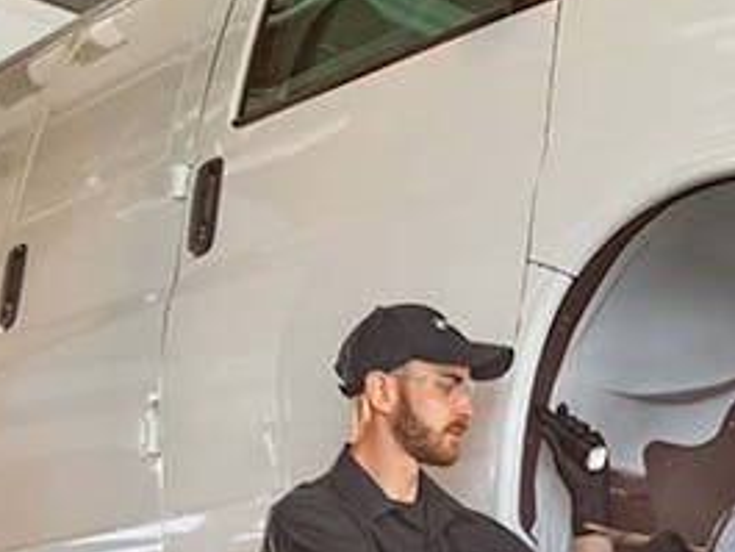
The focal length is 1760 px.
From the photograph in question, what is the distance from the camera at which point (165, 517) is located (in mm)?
3340

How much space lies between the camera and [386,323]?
2.66 m

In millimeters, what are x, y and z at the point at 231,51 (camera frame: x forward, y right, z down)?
(3630, -274, -456)

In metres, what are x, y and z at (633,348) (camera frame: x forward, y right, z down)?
(2.81, 0.43, 0.12)

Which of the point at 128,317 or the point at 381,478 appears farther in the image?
the point at 128,317

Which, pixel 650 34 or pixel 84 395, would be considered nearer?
pixel 650 34

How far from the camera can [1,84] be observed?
4698mm

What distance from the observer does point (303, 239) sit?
124 inches

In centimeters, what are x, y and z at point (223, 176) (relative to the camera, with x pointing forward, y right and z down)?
(344, -28, -19)

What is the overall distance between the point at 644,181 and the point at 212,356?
3.49 feet

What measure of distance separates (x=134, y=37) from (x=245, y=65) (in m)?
0.59

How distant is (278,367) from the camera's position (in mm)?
3119

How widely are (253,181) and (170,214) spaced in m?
0.28

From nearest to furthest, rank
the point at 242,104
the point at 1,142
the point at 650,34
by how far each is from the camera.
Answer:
1. the point at 650,34
2. the point at 242,104
3. the point at 1,142

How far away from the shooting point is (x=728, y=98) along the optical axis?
2.43m

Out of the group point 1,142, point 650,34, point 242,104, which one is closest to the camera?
point 650,34

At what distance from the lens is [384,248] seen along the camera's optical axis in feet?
9.66

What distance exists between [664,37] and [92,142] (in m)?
1.77

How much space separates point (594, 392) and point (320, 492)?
0.47 metres

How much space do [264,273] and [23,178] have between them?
123cm

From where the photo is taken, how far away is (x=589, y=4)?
2.72 meters

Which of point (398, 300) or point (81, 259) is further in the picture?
point (81, 259)

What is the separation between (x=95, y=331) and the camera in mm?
3682
